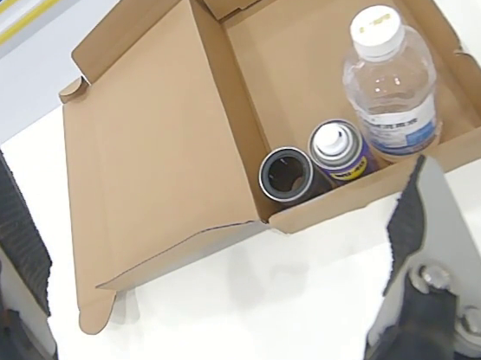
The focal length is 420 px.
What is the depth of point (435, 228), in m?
0.098
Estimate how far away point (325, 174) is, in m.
0.354
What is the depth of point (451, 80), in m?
0.392
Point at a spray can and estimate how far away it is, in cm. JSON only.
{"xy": [339, 149], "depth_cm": 32.2}
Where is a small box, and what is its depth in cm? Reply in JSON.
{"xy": [301, 28], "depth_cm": 49.7}
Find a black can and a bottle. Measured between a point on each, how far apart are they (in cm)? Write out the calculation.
Black can: pixel (283, 177), depth ≈ 38.0 cm
Bottle: pixel (391, 86), depth ≈ 27.6 cm
Offset in the image plane ≈ 8.9 cm
Depth offset = 38.0 - 27.6 = 10.4 cm
Distance = √(offset in the image plane² + depth offset²) = √(8.9² + 10.4²) = 13.7 cm
